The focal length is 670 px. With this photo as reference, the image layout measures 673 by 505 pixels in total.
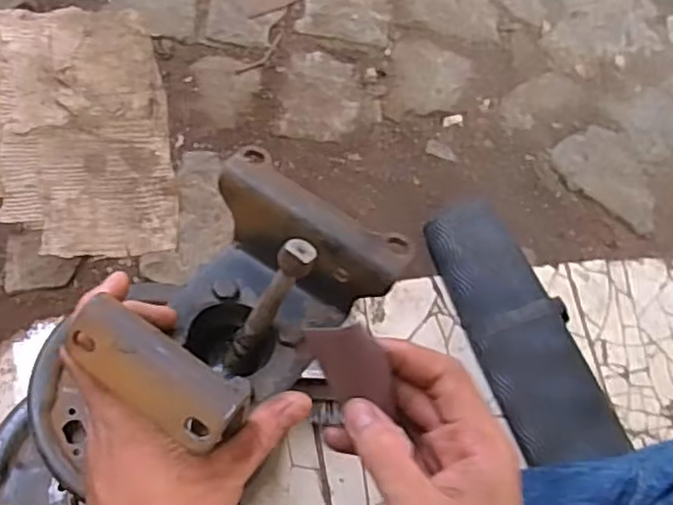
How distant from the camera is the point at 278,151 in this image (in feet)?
3.391

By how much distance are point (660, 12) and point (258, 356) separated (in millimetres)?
1212

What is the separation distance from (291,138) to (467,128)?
0.281 meters

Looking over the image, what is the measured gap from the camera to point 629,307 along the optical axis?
41.31 inches

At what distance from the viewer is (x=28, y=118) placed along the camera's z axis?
93.7 centimetres

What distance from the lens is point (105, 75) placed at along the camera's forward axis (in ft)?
3.296

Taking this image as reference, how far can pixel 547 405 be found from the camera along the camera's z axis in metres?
0.894

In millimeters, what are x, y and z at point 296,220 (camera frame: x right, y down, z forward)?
(-24, -16, 353)

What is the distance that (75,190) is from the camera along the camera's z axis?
2.983 ft

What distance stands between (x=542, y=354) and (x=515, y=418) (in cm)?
8.9

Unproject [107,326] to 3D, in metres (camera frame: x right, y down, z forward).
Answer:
(-0.101, 0.032, 0.276)

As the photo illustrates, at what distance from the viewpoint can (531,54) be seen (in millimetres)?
1213

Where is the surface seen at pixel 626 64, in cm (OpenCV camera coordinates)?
(47.0, -30.9, 124.8)

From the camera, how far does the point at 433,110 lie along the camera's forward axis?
44.03 inches

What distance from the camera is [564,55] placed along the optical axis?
1.228m
